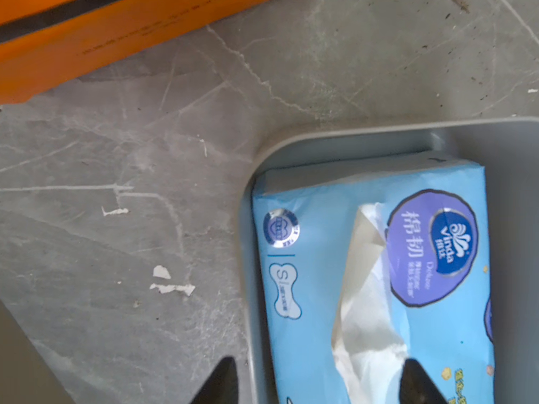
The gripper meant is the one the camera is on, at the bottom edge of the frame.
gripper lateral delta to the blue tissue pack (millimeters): 45 to the right
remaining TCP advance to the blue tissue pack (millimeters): 64
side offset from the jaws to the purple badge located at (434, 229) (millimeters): 48 to the right
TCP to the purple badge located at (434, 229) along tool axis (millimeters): 56
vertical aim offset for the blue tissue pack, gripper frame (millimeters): 19 up
